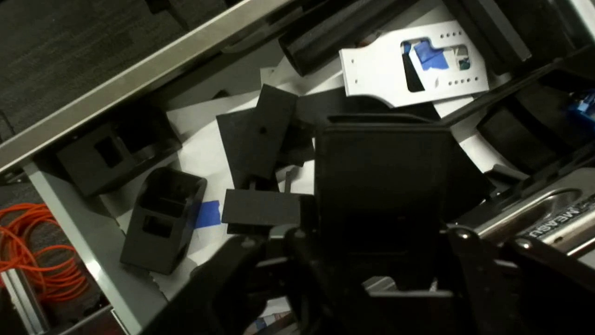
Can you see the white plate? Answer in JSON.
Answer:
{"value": true}
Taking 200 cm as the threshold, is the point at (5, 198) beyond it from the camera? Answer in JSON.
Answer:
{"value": false}
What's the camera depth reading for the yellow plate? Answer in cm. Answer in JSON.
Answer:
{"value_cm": null}
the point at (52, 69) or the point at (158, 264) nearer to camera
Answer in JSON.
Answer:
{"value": "point at (158, 264)"}
